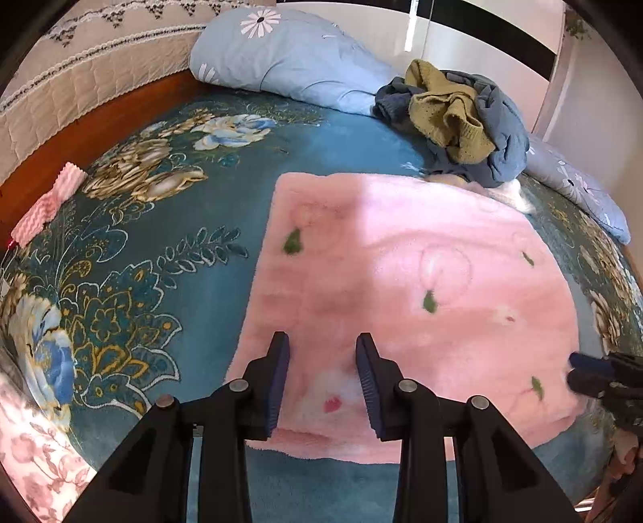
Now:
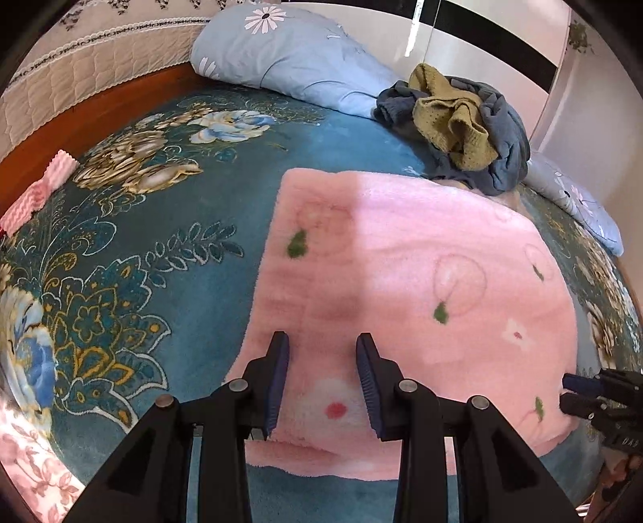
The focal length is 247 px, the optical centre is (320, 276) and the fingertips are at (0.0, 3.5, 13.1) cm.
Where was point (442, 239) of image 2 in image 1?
[428, 231]
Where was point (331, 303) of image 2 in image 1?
[325, 297]
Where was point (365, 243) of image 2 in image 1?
[356, 240]
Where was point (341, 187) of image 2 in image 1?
[332, 189]
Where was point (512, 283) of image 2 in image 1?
[500, 269]
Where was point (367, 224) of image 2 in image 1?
[357, 222]
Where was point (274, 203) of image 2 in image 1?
[270, 206]
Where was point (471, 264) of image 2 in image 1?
[455, 252]
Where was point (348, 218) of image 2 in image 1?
[338, 217]
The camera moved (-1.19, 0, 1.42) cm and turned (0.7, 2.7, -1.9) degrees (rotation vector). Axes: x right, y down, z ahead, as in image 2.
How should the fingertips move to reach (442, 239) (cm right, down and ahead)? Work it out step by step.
Same point in image 1: (428, 231)
Lens distortion: too large to triangulate
Depth ≈ 14.4 cm
Right of the camera ≈ 7.9 cm
Down from the camera ≈ -2.4 cm
Offset = (right, down, depth) - fingertips = (7.9, -2.4, 14.4) - (0.0, 3.5, 13.1) = (7.9, -5.9, 1.3) cm
Between the fingers? no
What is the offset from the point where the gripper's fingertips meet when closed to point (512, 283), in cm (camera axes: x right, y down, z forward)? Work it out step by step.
Same point in image 1: (500, 269)
Lens distortion: too large to triangulate
Depth ≈ 13.9 cm
Right of the camera ≈ 14.0 cm
Down from the camera ≈ 0.5 cm
Offset = (right, down, depth) - fingertips = (14.0, 0.5, 13.9) - (0.0, 3.5, 13.1) = (14.0, -3.0, 0.8) cm
Between the fingers? no
